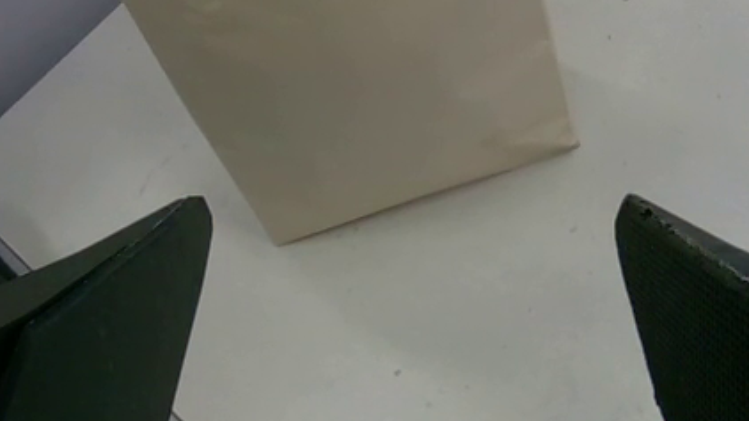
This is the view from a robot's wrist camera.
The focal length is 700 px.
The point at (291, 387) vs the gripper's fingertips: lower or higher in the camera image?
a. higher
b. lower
b
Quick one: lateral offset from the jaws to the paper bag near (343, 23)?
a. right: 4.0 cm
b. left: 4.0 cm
b
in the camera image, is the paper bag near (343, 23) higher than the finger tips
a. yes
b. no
a
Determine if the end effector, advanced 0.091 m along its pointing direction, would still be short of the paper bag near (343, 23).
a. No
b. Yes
b
